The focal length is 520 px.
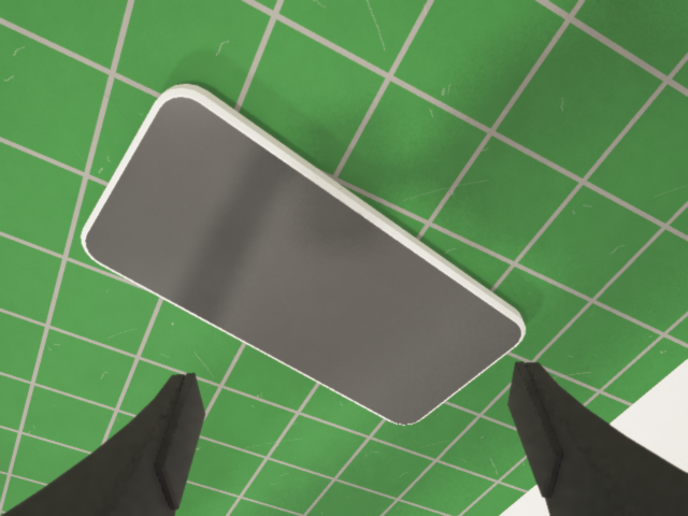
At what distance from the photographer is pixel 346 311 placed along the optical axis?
7.68 inches

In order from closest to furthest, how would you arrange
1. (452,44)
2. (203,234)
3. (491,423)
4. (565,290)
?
(452,44) < (203,234) < (565,290) < (491,423)

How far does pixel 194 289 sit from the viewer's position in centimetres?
19.0

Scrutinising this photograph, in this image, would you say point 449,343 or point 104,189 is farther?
point 449,343

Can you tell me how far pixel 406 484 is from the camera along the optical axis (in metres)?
0.267

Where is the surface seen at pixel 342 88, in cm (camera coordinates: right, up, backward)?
(0.0, 5.2, -15.8)

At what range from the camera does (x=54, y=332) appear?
0.213 m

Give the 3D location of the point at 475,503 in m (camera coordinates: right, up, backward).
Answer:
(0.070, -0.131, -0.276)

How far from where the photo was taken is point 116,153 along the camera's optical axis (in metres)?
0.170

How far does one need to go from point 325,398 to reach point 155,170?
0.410ft

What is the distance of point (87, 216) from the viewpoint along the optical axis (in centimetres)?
18.4

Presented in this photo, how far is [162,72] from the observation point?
0.156m

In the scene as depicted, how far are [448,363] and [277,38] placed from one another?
0.137 meters

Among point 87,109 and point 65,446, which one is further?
point 65,446

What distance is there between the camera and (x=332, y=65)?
15.5cm

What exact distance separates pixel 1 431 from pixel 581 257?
0.271m

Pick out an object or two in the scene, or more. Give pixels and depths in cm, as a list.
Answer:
- phone (292, 261): 18.3 cm

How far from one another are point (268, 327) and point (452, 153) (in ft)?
0.308
